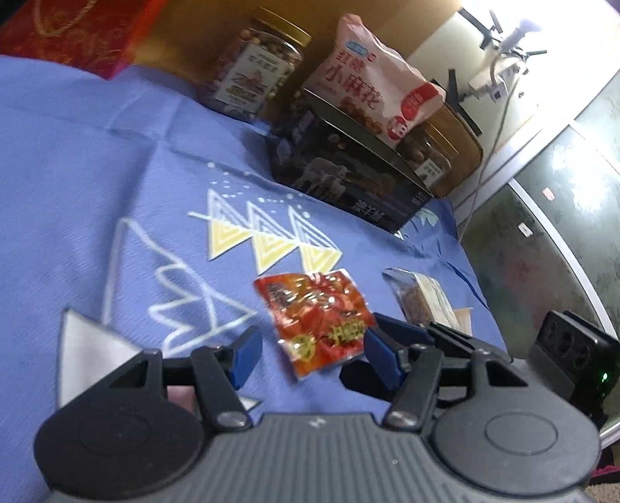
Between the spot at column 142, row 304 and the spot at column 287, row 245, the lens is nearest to the spot at column 142, row 304.
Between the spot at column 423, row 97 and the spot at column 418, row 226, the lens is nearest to the spot at column 423, row 97.
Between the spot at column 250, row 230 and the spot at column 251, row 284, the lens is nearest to the spot at column 251, row 284.
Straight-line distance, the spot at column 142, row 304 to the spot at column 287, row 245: 5.1 inches.
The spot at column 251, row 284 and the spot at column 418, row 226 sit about 16.2 inches from each other.
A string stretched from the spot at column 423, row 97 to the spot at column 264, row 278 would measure 17.3 inches.
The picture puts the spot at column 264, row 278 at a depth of 7.4 inches.
